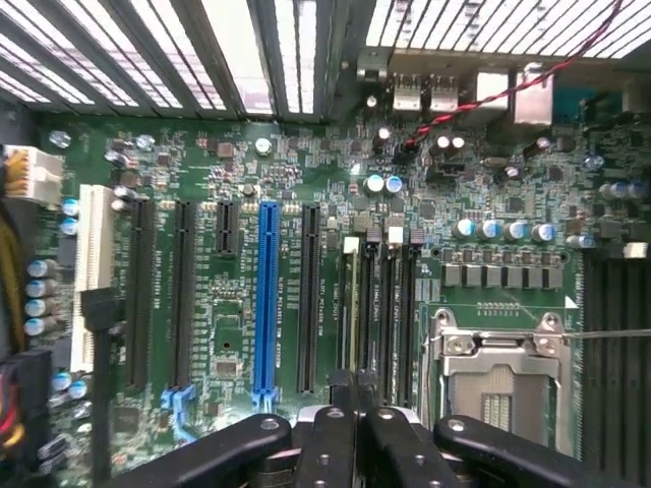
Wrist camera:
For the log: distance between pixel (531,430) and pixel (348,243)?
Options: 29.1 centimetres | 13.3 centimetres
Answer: 13.3 centimetres
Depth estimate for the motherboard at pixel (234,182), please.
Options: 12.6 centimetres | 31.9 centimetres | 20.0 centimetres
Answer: 20.0 centimetres
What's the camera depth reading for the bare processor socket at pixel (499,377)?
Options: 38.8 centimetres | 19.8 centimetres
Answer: 19.8 centimetres
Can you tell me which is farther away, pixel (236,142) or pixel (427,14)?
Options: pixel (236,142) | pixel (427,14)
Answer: pixel (236,142)
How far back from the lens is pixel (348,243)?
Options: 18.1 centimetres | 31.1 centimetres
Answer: 18.1 centimetres
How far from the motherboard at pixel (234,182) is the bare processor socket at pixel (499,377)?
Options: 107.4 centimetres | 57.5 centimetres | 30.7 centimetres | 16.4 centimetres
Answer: 16.4 centimetres
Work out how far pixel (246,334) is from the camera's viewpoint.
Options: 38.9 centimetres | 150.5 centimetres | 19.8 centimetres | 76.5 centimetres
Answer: 19.8 centimetres
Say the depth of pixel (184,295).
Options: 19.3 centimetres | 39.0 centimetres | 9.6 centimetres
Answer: 19.3 centimetres
